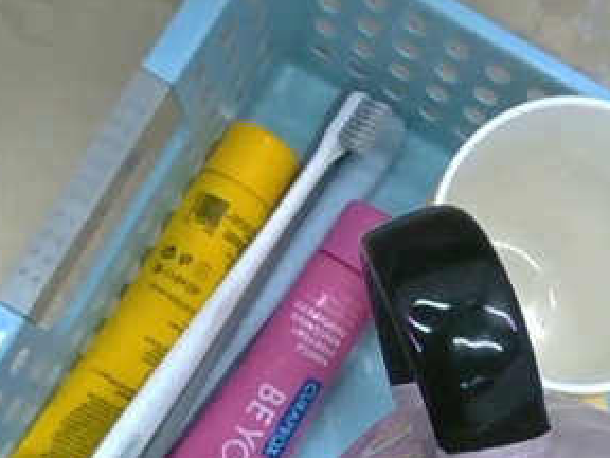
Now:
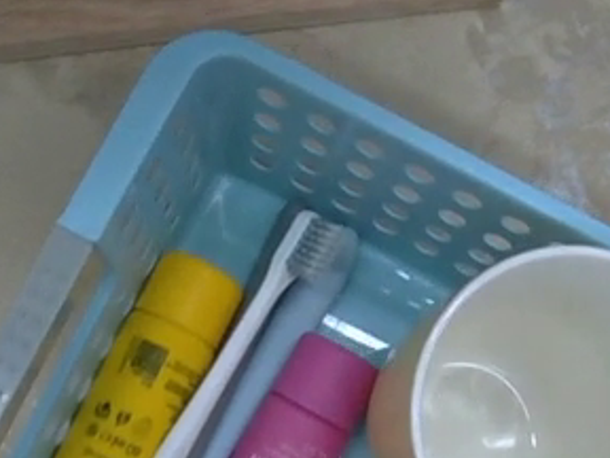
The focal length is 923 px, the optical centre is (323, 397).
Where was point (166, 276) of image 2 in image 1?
[232, 142]
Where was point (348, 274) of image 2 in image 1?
[394, 158]
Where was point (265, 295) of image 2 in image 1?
[318, 163]
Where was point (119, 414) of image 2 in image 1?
[182, 256]
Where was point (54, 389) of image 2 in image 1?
[127, 224]
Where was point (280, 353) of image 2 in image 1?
[329, 216]
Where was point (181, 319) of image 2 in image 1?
[242, 179]
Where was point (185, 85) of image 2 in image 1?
out of view
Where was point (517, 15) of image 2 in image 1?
out of view
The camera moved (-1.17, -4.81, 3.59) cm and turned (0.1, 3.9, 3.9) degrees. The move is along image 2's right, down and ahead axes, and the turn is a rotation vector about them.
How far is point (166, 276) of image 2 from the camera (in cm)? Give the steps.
Match in image 1: (232, 142)
Lens distortion: small
With the camera's turn undone = (232, 142) rotated by (-0.1, -3.9, -3.9) degrees = (151, 150)
Parallax in y = 150 - 276 = -126 px
Pixels from centre = 150 - 397 = -247 px
Depth = (focal length × move down - pixels from centre × move ahead) / parallax = (923 × (-4.81) - (-247) × 3.59) / (-126) = (-4439.63 - (-886.73)) / (-126) = -3552.9 / (-126) = 28.2 cm
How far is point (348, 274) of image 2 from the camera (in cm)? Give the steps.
Match in image 1: (394, 158)
Lens distortion: small
With the camera's turn undone = (394, 158) rotated by (-0.1, -3.9, -3.9) degrees = (315, 158)
Parallax in y = 158 - 274 = -116 px
Pixels from centre = 158 - 397 = -239 px
Depth = (focal length × move down - pixels from centre × move ahead) / parallax = (923 × (-4.81) - (-239) × 3.59) / (-116) = (-4439.63 - (-858.01)) / (-116) = -3581.62 / (-116) = 30.9 cm
